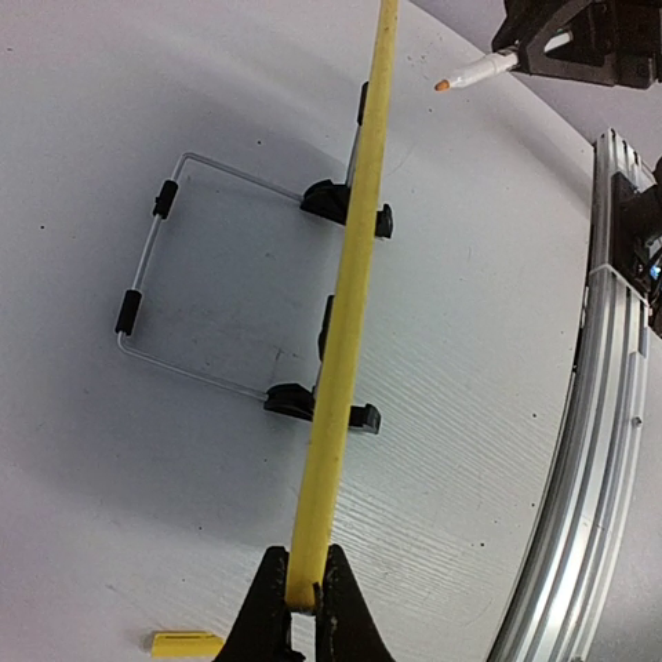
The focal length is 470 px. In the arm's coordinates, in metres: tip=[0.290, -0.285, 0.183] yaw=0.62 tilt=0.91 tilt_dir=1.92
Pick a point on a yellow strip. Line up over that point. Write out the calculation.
Yellow strip: at (312, 531)
Spot straight below the gripper: (206, 532)
Offset right in the image ≈ -0.010 m, after correcting for the viewing angle (in raw pixels, the point is right of the landing spot)
Offset up in the image ≈ 0.007 m
Image right, in the arm's axes = (cos(yaw), sin(yaw)) = (cos(0.62), sin(0.62)) = (0.814, 0.581)
Image up, in the arm's axes = (-sin(yaw), cos(yaw)) = (-0.581, 0.814)
Move = offset right × image right + offset up × image up = -0.010 × (0.814, 0.581) + 0.007 × (-0.581, 0.814) = (-0.012, 0.000) m
Target = tip + move = (0.290, -0.285) + (-0.012, 0.000) = (0.278, -0.285) m
Distance to move = √((-0.012)² + 0.000²) = 0.012 m
Lined up before the move (within 0.02 m)? 0.012 < 0.02, so yes
